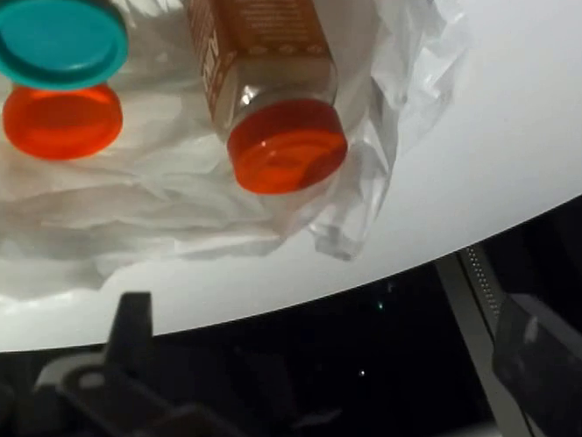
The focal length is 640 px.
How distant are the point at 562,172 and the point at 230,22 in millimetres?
440

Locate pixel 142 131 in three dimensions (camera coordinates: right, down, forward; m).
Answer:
(-0.075, -0.044, 0.320)

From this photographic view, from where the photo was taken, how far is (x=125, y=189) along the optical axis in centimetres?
28.6

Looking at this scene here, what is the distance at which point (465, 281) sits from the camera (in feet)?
2.998

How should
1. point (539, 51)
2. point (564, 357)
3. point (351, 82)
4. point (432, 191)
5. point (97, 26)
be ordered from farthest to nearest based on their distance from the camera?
point (432, 191), point (539, 51), point (351, 82), point (97, 26), point (564, 357)

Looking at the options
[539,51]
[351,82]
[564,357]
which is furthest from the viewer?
[539,51]

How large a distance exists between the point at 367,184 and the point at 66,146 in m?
0.136

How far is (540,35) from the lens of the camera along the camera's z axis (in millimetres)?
417

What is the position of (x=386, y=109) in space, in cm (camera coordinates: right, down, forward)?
(3.7, -4.3, 26.3)

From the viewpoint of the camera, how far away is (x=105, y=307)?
620 mm

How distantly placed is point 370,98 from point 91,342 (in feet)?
1.780

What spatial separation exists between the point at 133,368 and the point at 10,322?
537 millimetres

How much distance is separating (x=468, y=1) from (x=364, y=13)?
0.413 feet

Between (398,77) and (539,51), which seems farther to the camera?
(539,51)

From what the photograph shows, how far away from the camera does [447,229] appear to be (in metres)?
0.658

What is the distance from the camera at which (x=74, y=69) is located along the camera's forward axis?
9.60 inches

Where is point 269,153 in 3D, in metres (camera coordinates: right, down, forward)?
(-0.008, -0.024, 0.241)

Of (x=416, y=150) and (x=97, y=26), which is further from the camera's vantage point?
(x=416, y=150)

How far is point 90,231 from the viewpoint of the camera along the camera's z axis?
25.0cm

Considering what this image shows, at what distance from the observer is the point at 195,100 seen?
326 millimetres

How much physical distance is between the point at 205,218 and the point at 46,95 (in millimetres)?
83

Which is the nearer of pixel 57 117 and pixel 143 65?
pixel 57 117

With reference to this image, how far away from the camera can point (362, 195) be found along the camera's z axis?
0.260 meters
